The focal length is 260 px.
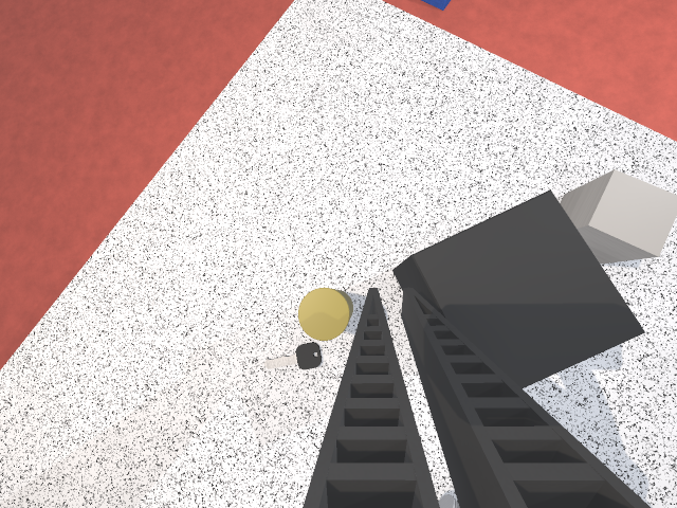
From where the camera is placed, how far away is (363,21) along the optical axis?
0.260 meters

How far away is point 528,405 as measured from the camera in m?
0.069

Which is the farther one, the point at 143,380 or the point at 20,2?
the point at 20,2

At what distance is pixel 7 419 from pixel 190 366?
0.574ft

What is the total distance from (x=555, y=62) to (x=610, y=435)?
141.7 cm

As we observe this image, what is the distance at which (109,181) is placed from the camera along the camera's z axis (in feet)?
3.758

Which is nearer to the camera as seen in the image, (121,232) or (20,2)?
(121,232)

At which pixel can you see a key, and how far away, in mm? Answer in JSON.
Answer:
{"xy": [298, 358], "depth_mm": 212}

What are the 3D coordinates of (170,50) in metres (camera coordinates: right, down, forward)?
(-0.797, -0.968, 1.226)

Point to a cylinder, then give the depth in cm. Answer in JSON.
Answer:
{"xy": [325, 313], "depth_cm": 15.2}

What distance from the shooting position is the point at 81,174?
1.165 metres

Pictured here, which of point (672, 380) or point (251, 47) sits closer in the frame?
point (672, 380)

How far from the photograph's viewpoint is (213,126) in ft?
0.843

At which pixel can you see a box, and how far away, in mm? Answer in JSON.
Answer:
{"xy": [524, 290], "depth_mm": 126}

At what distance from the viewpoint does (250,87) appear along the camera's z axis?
0.853ft

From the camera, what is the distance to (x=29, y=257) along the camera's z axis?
3.686ft

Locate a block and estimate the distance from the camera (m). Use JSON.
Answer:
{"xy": [621, 217], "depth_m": 0.168}

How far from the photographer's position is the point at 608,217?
0.553ft

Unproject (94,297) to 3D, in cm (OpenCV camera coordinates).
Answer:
(-22.7, 4.1, 24.0)

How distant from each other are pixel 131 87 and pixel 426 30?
5.047 ft

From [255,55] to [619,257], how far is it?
36.1 centimetres
